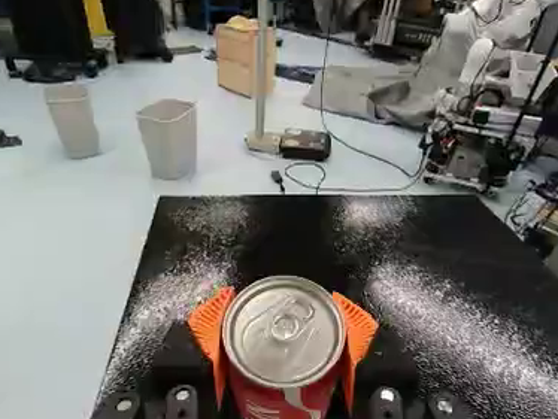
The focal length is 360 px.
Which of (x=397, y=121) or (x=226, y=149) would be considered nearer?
(x=226, y=149)

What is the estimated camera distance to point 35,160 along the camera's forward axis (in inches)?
90.32

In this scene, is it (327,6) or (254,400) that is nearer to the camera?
(254,400)

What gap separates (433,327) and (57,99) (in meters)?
2.479

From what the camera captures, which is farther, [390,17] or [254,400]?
[390,17]

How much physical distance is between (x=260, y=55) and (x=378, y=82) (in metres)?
1.943

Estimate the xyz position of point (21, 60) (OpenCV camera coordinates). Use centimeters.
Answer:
(-283.6, -162.8, 415.7)

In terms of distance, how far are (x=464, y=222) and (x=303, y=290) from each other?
0.384m

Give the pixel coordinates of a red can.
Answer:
(281,389)

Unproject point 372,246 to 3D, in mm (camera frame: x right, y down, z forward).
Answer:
(115, 47, 433)

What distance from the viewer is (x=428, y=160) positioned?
90.97 inches

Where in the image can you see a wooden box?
[245, 57]

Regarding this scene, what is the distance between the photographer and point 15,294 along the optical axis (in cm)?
135.3

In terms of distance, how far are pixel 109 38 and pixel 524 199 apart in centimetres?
491.7

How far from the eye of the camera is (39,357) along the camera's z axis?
3.711 ft

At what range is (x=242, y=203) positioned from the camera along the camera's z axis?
19.92 inches

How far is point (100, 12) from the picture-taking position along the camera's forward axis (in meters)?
4.538

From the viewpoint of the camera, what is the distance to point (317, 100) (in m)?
3.604

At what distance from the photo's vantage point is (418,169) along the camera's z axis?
2.476m
